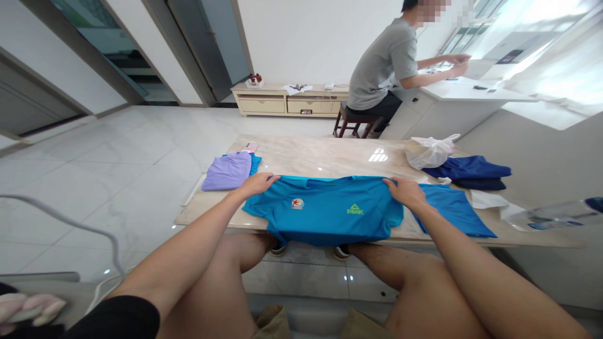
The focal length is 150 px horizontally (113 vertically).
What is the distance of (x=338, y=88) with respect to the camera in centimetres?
178.2

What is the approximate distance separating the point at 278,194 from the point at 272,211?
80 mm

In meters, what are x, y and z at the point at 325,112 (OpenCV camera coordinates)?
(0.360, -1.020, 1.957)

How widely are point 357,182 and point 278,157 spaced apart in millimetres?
424

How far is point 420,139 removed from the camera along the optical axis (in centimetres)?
62.5

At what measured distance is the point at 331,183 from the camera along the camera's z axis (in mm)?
523

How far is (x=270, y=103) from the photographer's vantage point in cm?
186.3

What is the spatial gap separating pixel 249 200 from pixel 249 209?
0.130 feet

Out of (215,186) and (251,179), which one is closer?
(251,179)

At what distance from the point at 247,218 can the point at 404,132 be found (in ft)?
4.032

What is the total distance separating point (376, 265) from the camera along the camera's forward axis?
417 mm

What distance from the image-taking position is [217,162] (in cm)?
68.4

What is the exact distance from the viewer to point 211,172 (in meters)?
0.639

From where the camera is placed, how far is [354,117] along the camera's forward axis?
1.331 metres

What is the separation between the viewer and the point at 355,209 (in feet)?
1.637

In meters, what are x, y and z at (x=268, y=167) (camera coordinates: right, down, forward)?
(-0.150, -0.015, 0.708)

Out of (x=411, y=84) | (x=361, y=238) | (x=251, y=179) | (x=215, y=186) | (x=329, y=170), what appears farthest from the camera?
(x=411, y=84)

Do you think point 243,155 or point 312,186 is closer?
point 312,186

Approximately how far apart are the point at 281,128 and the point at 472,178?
1786 millimetres

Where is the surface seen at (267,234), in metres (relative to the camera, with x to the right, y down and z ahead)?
(-0.116, 0.313, 0.536)

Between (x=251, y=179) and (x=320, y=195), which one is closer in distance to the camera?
(x=251, y=179)

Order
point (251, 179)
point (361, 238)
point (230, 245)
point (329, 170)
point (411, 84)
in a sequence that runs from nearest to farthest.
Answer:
point (230, 245), point (251, 179), point (361, 238), point (329, 170), point (411, 84)

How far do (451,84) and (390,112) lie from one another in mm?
352
